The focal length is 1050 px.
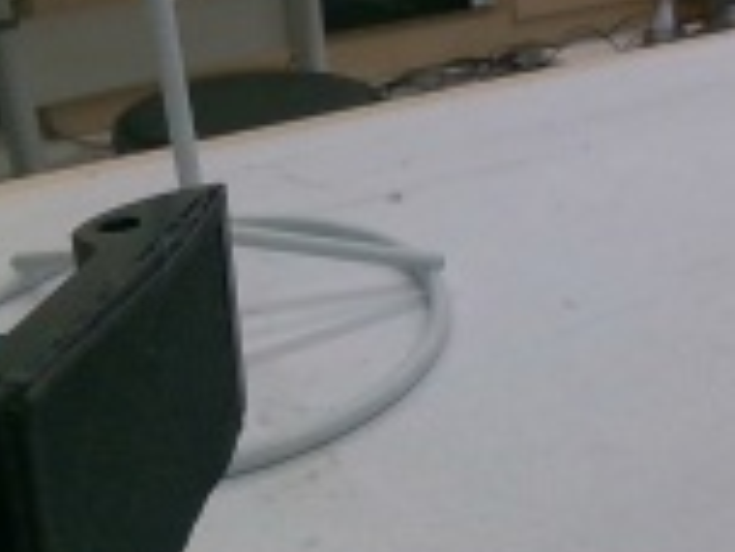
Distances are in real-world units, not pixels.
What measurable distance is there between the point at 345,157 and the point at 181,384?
1.070ft

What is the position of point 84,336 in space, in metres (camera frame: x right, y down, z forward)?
(-0.018, 0.004, 0.074)

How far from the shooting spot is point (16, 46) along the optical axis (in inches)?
68.01

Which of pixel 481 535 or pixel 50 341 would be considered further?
pixel 481 535

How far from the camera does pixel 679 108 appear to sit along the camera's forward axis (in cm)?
43.0

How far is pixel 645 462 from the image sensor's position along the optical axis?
0.22m

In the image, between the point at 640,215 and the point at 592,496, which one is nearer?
the point at 592,496

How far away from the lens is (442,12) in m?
2.86

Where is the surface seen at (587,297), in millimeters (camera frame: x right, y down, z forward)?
(61, 6, 286)

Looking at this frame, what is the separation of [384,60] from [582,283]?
2610 millimetres

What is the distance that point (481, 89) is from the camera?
0.47m

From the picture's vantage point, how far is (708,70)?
482 millimetres

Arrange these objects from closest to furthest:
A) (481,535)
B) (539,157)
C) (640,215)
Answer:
(481,535) < (640,215) < (539,157)

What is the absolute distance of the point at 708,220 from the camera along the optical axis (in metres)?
0.33

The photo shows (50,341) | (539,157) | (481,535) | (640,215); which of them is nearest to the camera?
(50,341)

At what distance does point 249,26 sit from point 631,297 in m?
1.83

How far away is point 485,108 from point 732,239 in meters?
0.16

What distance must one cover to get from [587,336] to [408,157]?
0.15m

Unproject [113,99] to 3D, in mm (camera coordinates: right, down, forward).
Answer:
(-437, -314, 1915)

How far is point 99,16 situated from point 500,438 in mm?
1746

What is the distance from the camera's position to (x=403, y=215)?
1.154 ft

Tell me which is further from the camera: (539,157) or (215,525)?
(539,157)

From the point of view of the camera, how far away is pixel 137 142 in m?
1.20
